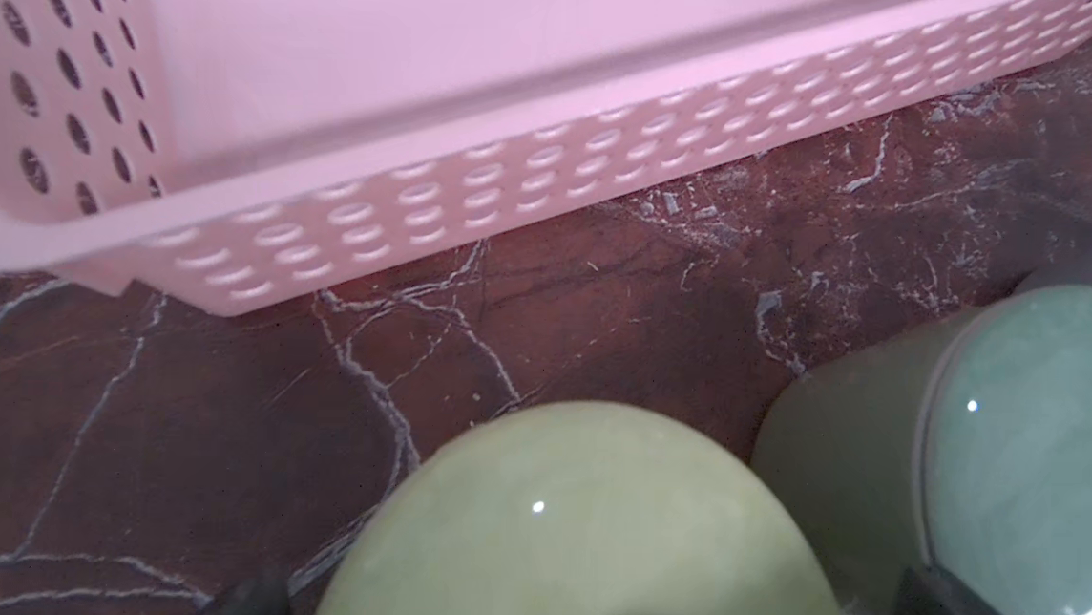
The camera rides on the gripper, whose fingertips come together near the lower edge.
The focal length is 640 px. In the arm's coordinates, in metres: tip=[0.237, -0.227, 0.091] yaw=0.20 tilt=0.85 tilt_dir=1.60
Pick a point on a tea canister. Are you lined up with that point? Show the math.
Tea canister: at (548, 536)
Where the gripper would land if it went straight down: (592, 595)
Offset right in the image ≈ -0.008 m
Offset up in the image ≈ 0.009 m
Image right, in the arm's axes = (cos(yaw), sin(yaw)) = (cos(0.20), sin(0.20)) = (0.980, 0.199)
Image up, in the arm's axes = (-sin(yaw), cos(yaw)) = (-0.199, 0.980)
Move = offset right × image right + offset up × image up = -0.008 × (0.980, 0.199) + 0.009 × (-0.199, 0.980) = (-0.010, 0.007) m
New position = tip + move = (0.237, -0.227) + (-0.010, 0.007) = (0.227, -0.220) m
Length of the move = √((-0.010)² + 0.007²) = 0.012 m
Lined up (within 0.02 m)? 0.012 < 0.02, so yes
